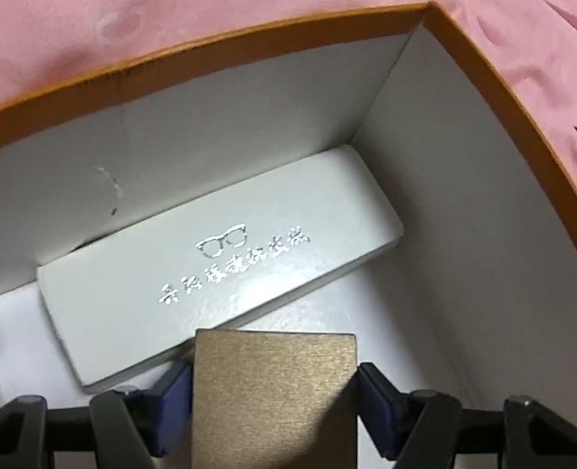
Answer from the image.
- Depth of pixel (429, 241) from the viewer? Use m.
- about 0.204 m
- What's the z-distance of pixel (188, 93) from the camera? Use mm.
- about 133 mm
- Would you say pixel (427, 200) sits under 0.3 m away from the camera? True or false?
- true
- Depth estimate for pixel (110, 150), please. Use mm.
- about 137 mm
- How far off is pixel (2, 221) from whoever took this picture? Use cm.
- about 13.4 cm
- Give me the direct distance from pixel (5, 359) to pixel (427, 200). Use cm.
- about 20.8 cm
